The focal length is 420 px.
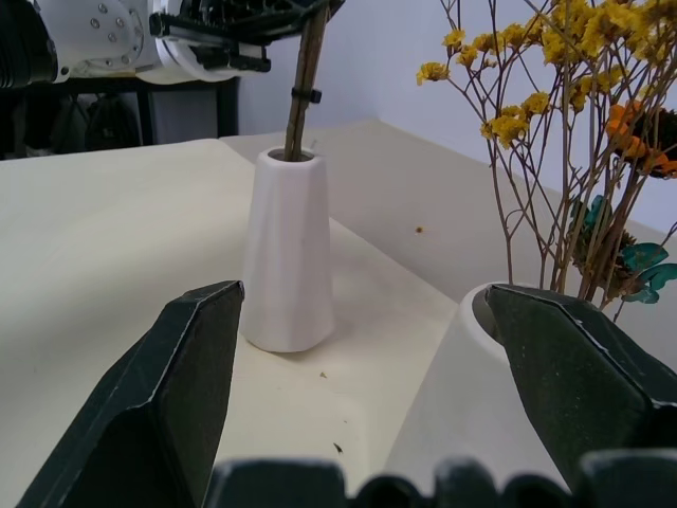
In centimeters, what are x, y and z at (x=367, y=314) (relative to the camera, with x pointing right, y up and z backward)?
(3.2, -5.8, -39.5)

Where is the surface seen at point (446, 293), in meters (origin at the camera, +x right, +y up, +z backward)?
(0.119, -0.042, -0.439)

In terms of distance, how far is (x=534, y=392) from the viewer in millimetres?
82

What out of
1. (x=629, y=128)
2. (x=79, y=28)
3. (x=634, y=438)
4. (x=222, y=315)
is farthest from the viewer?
(x=79, y=28)

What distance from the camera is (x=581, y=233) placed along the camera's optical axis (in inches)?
6.20

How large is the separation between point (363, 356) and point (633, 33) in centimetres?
28.1

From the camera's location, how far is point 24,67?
0.804 feet

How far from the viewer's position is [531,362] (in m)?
0.084

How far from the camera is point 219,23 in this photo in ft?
0.838

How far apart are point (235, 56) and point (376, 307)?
0.818 ft

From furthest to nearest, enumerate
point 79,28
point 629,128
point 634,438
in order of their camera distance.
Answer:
1. point 79,28
2. point 629,128
3. point 634,438

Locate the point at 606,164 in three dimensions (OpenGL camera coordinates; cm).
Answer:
(9.2, 3.0, -13.9)

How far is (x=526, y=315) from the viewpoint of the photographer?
0.286 feet

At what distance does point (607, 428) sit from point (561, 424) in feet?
0.036

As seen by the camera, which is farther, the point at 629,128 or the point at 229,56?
the point at 229,56

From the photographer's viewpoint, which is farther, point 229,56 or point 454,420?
point 229,56

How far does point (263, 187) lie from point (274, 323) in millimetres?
102

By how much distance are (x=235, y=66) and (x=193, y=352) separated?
25.1cm

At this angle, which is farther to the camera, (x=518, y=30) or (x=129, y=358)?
(x=518, y=30)

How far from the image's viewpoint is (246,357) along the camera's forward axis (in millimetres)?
335

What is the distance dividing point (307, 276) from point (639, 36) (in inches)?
9.07

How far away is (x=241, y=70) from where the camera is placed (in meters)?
0.280

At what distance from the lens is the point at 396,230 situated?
0.546 m
